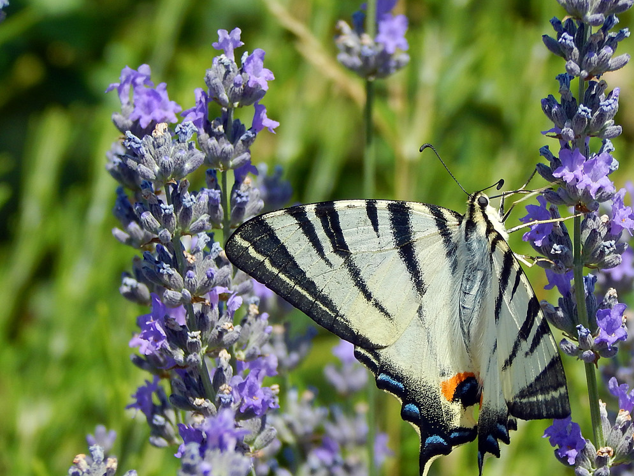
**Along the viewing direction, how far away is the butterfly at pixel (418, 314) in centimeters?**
About 21.6 centimeters.

